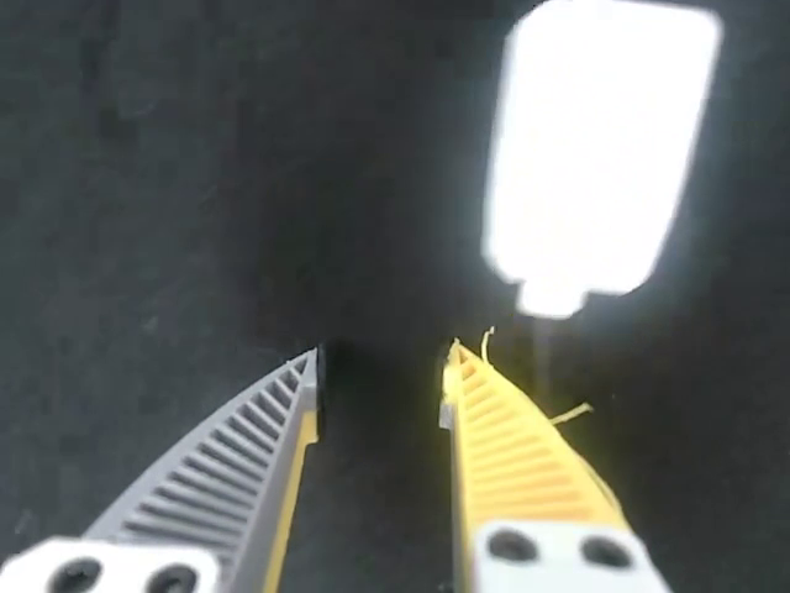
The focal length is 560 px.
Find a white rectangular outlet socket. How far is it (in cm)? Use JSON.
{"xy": [599, 148], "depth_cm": 12.0}
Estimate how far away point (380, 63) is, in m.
0.116
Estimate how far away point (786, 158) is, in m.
0.121
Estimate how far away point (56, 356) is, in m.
0.124
